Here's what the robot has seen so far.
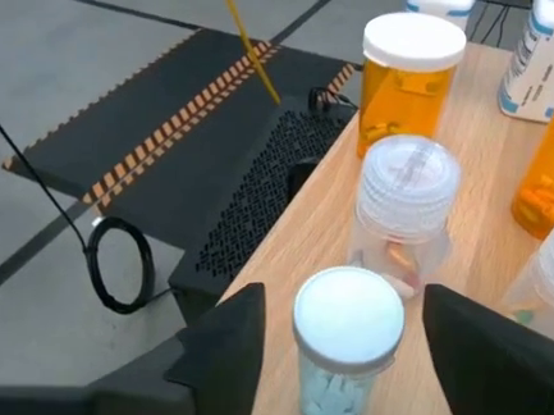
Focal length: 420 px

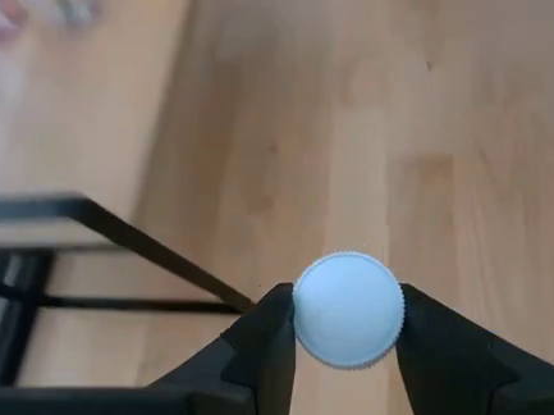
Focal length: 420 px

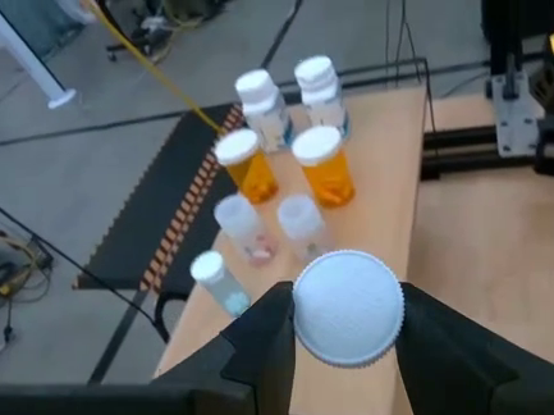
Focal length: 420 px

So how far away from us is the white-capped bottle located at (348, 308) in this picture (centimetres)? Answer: It's 9.1 centimetres away.
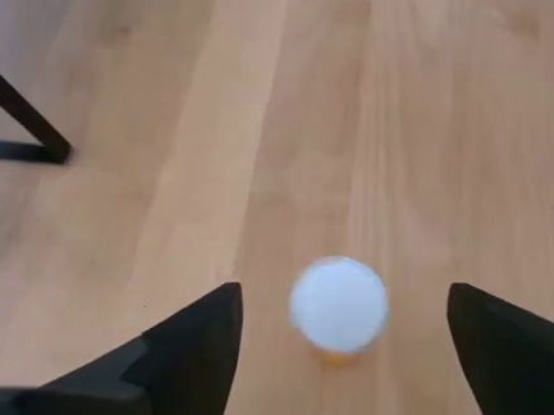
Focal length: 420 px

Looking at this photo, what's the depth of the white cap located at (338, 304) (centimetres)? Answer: About 11.1 centimetres.
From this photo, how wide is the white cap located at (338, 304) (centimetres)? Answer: Approximately 2.6 centimetres.
